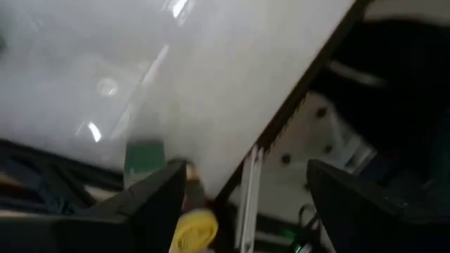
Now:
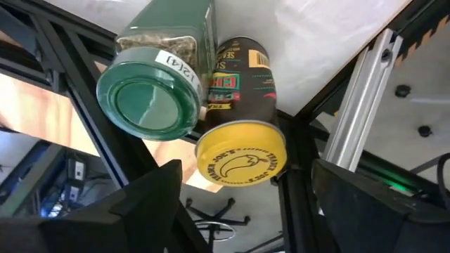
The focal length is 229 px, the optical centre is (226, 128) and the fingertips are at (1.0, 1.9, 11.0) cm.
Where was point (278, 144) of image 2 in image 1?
[211, 219]
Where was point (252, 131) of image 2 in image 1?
[198, 215]
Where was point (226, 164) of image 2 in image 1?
[186, 239]
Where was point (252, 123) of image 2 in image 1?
[196, 210]
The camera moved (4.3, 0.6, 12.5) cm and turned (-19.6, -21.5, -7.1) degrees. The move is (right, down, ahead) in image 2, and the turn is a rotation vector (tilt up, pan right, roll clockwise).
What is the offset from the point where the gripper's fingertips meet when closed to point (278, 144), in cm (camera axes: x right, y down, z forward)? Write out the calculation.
Match in image 1: (211, 219)
Lens distortion: small
Without the rotation = (211, 219) rotated by (19.6, 21.5, 7.1) degrees = (292, 140)
Disparity in x = 292 - 278 = 14 px
Pixels from centre = 292 - 226 = 66 px
Depth = (focal length * move right - pixels from centre * move ahead) / disparity = (229 * 4.3 - 66 * 12.5) / 14 = (984.7 - 825) / 14 = 159.7 / 14 = 11.4 cm
Right of the camera = (x - centre x) * depth / focal length = (278 - 226) * 11.4 / 229 = 2.6 cm
Down from the camera = (y - centre y) * depth / focal length = (144 - 128) * 11.4 / 229 = 0.8 cm
Offset = (right, down, depth) - fingertips = (2.6, 0.8, 11.4) - (1.0, 1.9, 11.0) = (1.6, -1.1, 0.4) cm
Between the fingers? maybe
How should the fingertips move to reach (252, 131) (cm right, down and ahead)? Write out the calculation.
Match in image 1: (198, 215)
Lens distortion: small, but the parallax is too slight for a reliable depth
Depth by eye ~ 11.2 cm
Right of the camera = (x - centre x) * depth / focal length = (252 - 226) * 11.2 / 229 = 1.3 cm
Down from the camera = (y - centre y) * depth / focal length = (131 - 128) * 11.2 / 229 = 0.1 cm
Offset = (right, down, depth) - fingertips = (1.3, 0.1, 11.2) - (1.0, 1.9, 11.0) = (0.3, -1.8, 0.2) cm
Between the fingers? maybe
